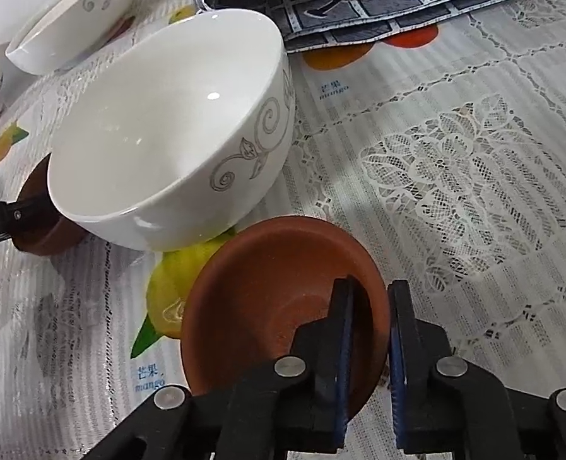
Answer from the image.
(1) In the actual world, the point at (x=312, y=226) is how far from the point at (x=269, y=263)?
(a) 4 cm (b) 1 cm (c) 2 cm
Solution: (c) 2 cm
(2) Check whether the point at (x=312, y=226) lies at a greater depth than the point at (x=422, y=387).
(a) Yes (b) No
Solution: (a) Yes
(3) How far from the camera would you say the point at (x=130, y=368) is?
(a) 16 cm (b) 3 cm (c) 36 cm (d) 7 cm
Solution: (a) 16 cm
